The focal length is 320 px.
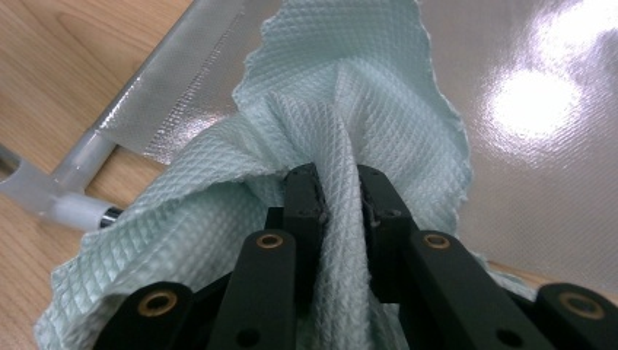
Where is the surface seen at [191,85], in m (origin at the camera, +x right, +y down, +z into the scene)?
(-0.052, -0.040, 0.142)

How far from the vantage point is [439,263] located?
0.061 m

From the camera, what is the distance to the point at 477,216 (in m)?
0.115

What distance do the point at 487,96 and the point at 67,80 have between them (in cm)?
19.1

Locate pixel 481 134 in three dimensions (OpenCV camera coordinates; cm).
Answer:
(7.4, -1.7, 13.5)

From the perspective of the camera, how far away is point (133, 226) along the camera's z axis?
0.265 ft

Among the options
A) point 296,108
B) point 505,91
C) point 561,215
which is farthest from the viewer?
point 505,91

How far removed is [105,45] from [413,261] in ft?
0.555

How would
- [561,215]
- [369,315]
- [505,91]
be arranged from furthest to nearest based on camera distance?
[505,91] → [561,215] → [369,315]

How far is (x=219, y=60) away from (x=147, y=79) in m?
0.033

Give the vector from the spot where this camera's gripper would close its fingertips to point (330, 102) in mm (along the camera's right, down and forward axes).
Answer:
(-2, -30, -11)

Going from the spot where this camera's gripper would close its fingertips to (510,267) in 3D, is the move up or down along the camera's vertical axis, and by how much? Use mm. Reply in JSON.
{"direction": "down", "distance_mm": 25}

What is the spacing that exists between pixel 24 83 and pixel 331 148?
0.475 feet

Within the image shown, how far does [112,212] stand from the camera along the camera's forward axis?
0.094 m

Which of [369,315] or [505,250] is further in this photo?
[505,250]

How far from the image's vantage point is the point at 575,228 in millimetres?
115

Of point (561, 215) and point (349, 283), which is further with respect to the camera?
point (561, 215)

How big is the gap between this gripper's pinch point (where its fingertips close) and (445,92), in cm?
7.8

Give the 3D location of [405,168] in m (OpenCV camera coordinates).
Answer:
(0.030, -0.002, 0.097)

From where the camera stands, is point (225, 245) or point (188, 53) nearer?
point (225, 245)

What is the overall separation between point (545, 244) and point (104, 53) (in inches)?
8.01

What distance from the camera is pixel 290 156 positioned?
96 millimetres

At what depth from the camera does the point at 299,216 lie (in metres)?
0.072

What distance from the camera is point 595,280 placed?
4.16 inches

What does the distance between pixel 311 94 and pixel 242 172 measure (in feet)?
0.122

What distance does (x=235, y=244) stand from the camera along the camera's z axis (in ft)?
0.286

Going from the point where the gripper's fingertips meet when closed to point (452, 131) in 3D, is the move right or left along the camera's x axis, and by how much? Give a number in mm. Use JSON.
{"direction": "right", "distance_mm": 38}
